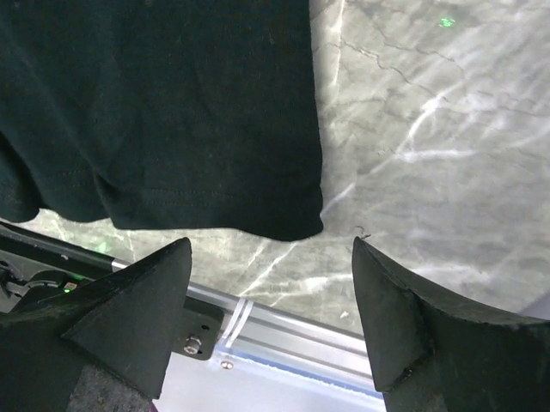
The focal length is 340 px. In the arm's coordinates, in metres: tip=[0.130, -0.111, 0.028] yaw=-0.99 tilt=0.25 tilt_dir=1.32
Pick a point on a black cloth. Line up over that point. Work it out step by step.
Black cloth: at (153, 113)
Going straight down, the gripper lands at: (275, 227)
Error right in the image ≈ -0.048 m
Error up in the image ≈ 0.052 m
Image right, in the arm's axes = (cos(yaw), sin(yaw)) = (cos(-0.99), sin(-0.99)) = (0.549, -0.836)
Image up, in the arm's axes = (-sin(yaw), cos(yaw)) = (0.836, 0.549)
Move = error right × image right + error up × image up = -0.048 × (0.549, -0.836) + 0.052 × (0.836, 0.549) = (0.017, 0.069) m
New position = tip + move = (0.130, -0.111) + (0.017, 0.069) = (0.147, -0.042) m
Length of the move = √(0.017² + 0.069²) = 0.071 m
Already lined up (within 0.02 m)? 0.071 ≥ 0.02, so no
